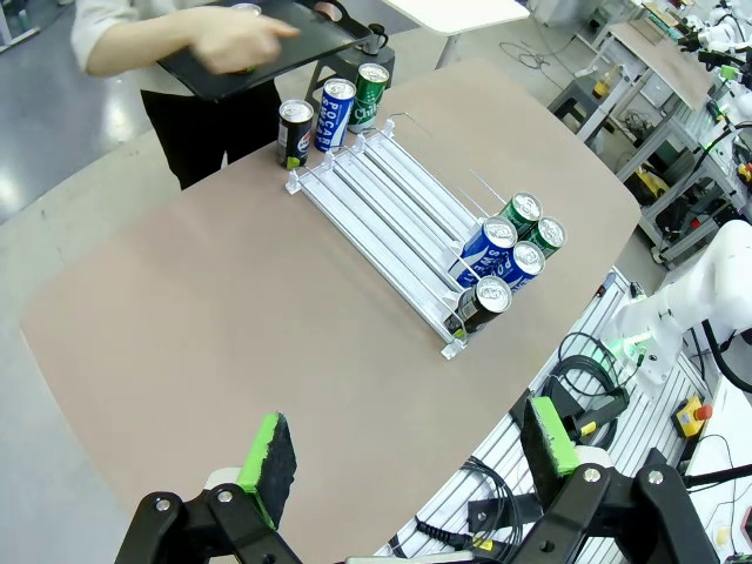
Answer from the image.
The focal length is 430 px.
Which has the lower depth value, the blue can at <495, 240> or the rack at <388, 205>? The blue can.
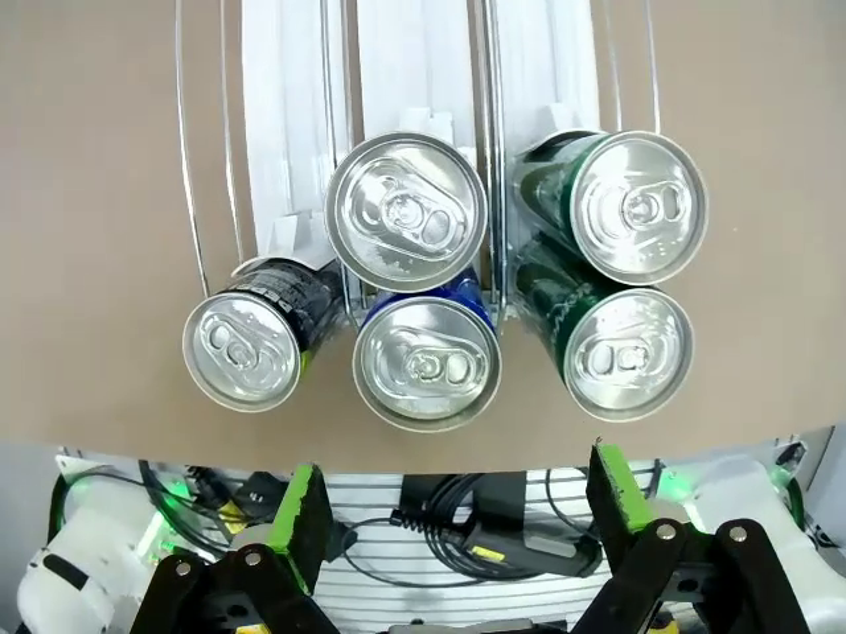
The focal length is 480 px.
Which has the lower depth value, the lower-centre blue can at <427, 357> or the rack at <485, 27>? The lower-centre blue can.
